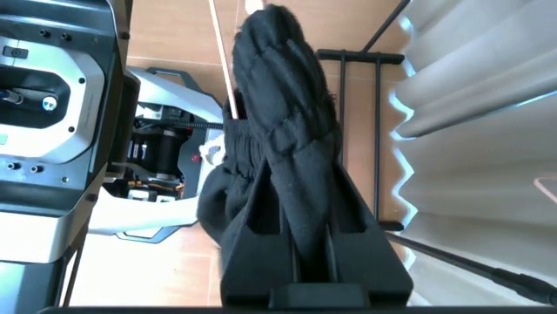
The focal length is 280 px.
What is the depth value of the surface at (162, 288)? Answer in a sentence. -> The surface at (162, 288) appears at a camera distance of 114.7 centimetres.
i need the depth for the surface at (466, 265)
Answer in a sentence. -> From where the picture was taken, the surface at (466, 265) is about 50.3 centimetres away.
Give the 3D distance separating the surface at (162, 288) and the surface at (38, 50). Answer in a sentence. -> The surface at (38, 50) lies at a distance from the surface at (162, 288) of about 106.8 centimetres.
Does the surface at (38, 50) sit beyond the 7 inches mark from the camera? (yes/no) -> yes
